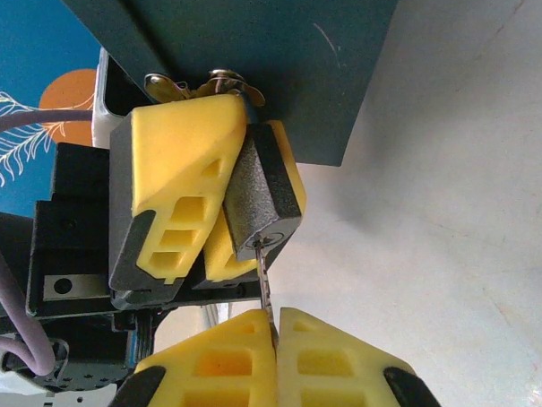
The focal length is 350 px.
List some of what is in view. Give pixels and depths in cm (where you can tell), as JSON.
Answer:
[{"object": "thin silvery key", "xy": [267, 287]}, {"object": "padlock", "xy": [264, 197], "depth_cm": 8.8}]

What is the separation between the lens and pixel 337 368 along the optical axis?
7.3 cm

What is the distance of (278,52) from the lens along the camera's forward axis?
9.4 centimetres

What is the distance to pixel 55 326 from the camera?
21.6cm

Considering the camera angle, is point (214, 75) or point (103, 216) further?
point (103, 216)

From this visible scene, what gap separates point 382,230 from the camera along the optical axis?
0.172 metres

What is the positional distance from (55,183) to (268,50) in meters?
0.097

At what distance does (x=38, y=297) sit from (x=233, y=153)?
0.304 ft

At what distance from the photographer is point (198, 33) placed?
0.295ft

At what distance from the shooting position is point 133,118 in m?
0.101

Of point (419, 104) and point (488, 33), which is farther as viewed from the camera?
point (419, 104)

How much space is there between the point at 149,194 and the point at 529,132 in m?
0.112

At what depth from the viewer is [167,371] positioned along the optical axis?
62 millimetres

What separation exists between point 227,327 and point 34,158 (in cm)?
69.2

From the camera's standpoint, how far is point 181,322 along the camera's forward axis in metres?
0.765

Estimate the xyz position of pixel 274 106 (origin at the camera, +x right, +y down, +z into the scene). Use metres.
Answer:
(0.001, -0.034, 0.122)

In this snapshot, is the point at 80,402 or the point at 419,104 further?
the point at 80,402

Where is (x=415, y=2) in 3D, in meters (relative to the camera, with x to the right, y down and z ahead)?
(0.066, -0.092, 0.159)
